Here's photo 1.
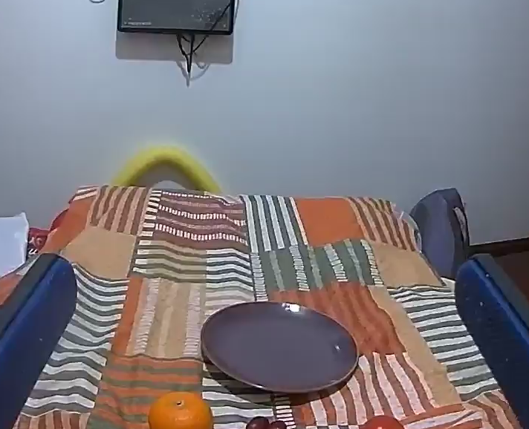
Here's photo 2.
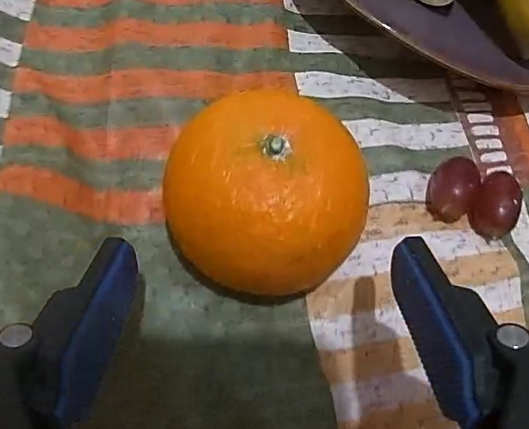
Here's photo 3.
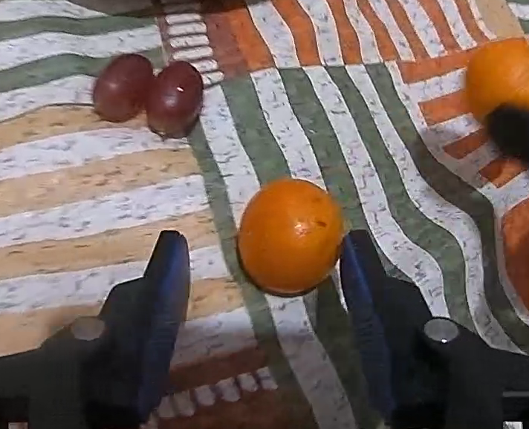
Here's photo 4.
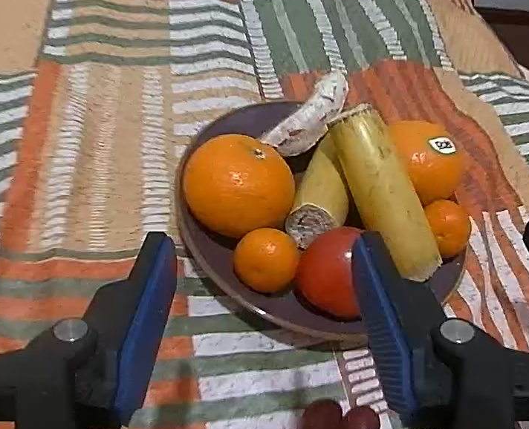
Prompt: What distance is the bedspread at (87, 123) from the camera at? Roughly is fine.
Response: Around 1 ft.

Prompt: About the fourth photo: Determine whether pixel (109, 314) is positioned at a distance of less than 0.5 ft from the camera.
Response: Yep.

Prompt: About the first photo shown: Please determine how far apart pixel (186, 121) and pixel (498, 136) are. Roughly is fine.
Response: Around 4 ft.

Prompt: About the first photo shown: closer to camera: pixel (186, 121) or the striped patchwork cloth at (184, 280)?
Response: The striped patchwork cloth at (184, 280).

